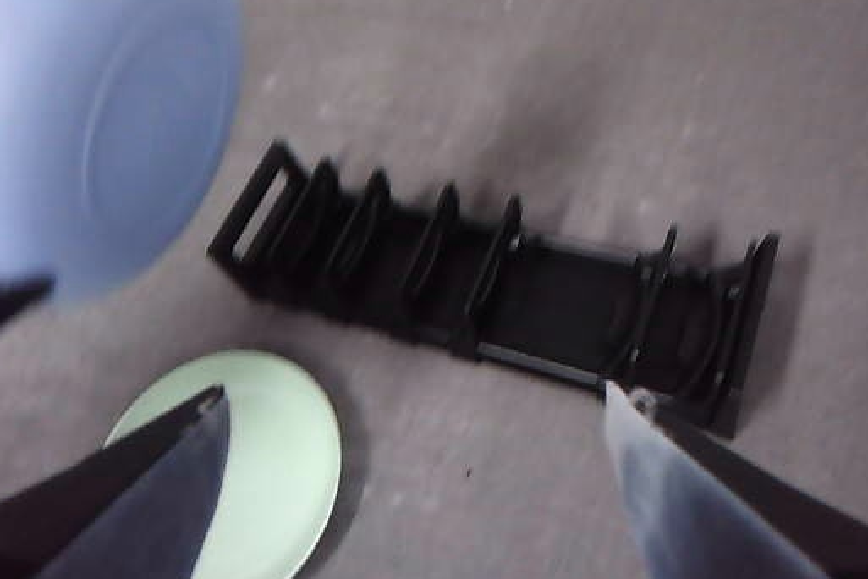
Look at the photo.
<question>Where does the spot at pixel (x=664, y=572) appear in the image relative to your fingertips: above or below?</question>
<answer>Below.</answer>
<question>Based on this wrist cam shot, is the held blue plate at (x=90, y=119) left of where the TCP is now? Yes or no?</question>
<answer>Yes.</answer>
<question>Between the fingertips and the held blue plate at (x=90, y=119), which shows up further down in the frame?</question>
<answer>The fingertips.</answer>
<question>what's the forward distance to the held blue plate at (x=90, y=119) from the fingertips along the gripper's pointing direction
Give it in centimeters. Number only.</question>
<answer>22</answer>
